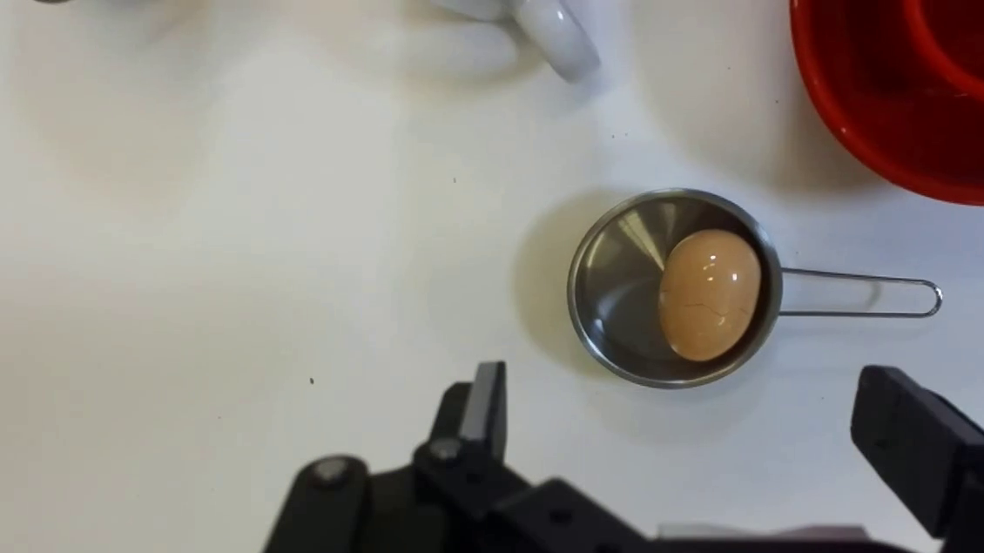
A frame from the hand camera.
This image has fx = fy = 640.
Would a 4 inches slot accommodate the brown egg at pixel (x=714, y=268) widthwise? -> Yes
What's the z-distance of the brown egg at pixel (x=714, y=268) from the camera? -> Close to 279 millimetres.
